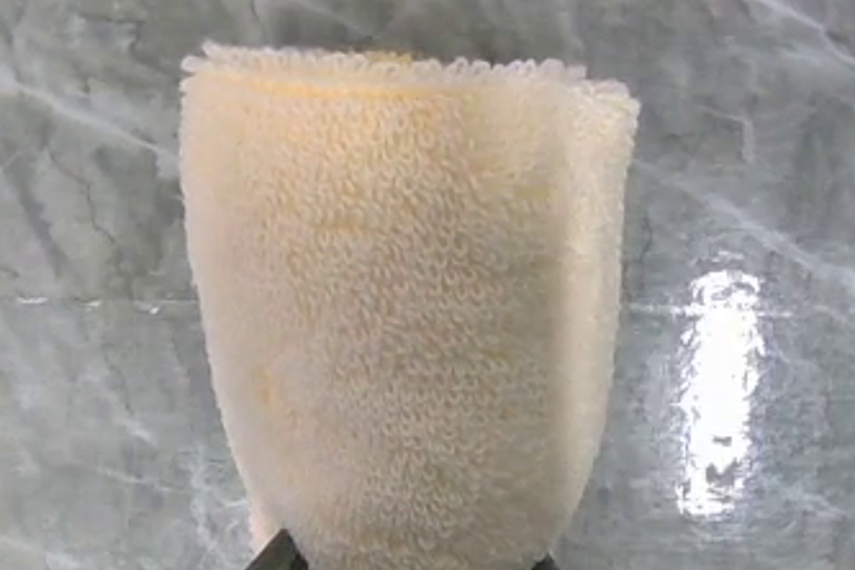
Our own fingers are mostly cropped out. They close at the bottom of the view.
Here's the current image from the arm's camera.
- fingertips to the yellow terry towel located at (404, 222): 58 millimetres.
